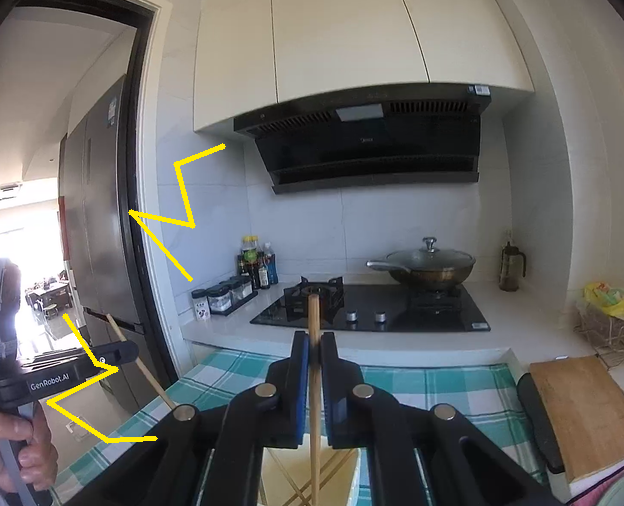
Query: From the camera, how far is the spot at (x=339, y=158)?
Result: 0.972 meters.
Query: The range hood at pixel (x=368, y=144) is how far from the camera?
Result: 0.908 meters.
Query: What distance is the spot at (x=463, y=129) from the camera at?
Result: 0.759 meters.
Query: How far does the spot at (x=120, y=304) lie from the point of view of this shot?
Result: 0.881 meters.
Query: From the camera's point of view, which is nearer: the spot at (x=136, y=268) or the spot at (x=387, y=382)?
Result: The spot at (x=387, y=382).
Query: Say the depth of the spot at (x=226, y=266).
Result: 1.111 meters.
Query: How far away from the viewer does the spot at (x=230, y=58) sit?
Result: 0.788 meters.
